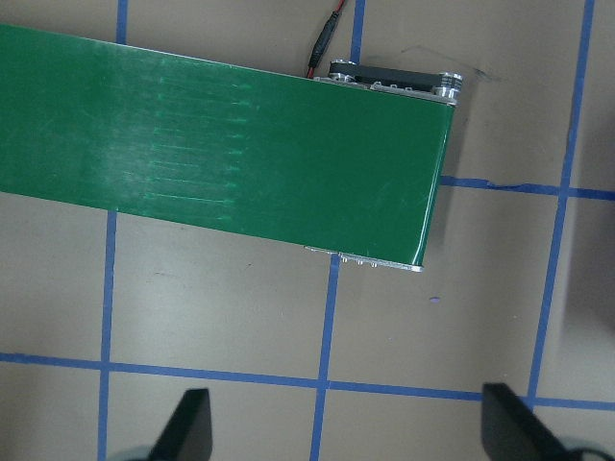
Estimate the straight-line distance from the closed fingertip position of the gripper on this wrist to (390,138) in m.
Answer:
0.29

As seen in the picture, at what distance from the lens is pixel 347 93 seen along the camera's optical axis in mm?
400

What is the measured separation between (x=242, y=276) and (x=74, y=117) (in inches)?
8.87

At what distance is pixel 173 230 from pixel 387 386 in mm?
298

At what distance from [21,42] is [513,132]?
0.49 metres

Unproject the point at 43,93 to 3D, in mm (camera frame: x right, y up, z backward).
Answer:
(-246, 123, -404)

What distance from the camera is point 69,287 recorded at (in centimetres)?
49.0

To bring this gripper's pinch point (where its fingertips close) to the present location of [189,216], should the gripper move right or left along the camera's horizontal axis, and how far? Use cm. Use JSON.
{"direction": "left", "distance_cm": 12.5}

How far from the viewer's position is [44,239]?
0.48 meters

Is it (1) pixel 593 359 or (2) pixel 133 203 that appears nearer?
(2) pixel 133 203

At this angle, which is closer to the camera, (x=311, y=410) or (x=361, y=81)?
(x=361, y=81)

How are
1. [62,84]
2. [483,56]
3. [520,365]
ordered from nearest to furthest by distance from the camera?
1. [62,84]
2. [483,56]
3. [520,365]

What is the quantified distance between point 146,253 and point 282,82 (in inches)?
9.39

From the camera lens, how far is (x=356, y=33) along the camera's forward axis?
46.2 centimetres

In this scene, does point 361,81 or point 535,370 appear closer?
point 361,81

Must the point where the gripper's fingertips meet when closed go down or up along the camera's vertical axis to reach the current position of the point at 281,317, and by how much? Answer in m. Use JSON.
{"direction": "down", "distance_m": 0.040}

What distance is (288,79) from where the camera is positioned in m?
0.40

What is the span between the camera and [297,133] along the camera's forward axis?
40.5 centimetres

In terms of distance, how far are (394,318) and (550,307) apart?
17.6 centimetres

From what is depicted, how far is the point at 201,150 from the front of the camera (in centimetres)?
40.7

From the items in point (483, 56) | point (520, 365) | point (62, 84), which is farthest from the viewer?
point (520, 365)

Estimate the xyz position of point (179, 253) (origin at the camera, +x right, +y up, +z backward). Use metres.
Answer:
(-0.147, -0.028, -0.486)

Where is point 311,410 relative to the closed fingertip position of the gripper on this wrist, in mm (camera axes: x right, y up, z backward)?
(-12, -150, -350)

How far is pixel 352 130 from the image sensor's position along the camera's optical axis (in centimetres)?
40.4

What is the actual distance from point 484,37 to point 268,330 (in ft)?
1.28

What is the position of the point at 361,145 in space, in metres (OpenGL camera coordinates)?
(0.044, 0.075, -0.405)

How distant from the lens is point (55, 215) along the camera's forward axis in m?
0.48
